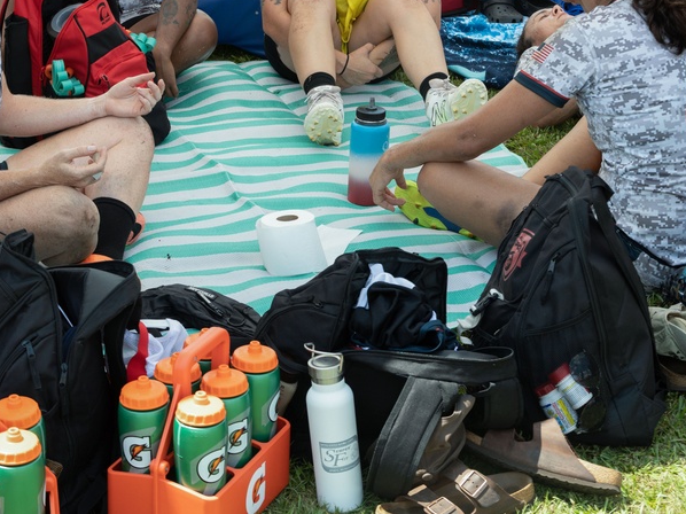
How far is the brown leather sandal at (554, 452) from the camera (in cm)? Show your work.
Opposite edges: (468, 432), (620, 486)
Physical size parallel to the image plane ≈ 35.5 cm
Size in the image = sqrt((620 - 468)^2 + (486 - 432)^2) = 161 px
Focal length ≈ 1210 px
Depth = focal length * physical size / size in the image = 1210 * 35.5 / 161 = 266.8 cm
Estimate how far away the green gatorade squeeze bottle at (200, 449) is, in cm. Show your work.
Opposite edges: (201, 390), (201, 494)
Physical size parallel to the image plane ≈ 20.4 cm
Size in the image = 494 - 390 = 104 px
Depth = focal length * physical size / size in the image = 1210 * 20.4 / 104 = 237.3 cm
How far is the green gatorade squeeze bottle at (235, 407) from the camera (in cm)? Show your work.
Opposite edges: (212, 369), (244, 465)
Physical size parallel to the image plane ≈ 20.7 cm
Size in the image = sqrt((244 - 212)^2 + (465 - 369)^2) = 101 px
Depth = focal length * physical size / size in the image = 1210 * 20.7 / 101 = 248.0 cm
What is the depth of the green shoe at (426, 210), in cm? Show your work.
Opposite edges: (408, 181), (471, 238)
Physical size parallel to the image plane ≈ 28.5 cm
Size in the image = sqrt((471 - 408)^2 + (238 - 181)^2) = 85 px
Depth = focal length * physical size / size in the image = 1210 * 28.5 / 85 = 405.7 cm
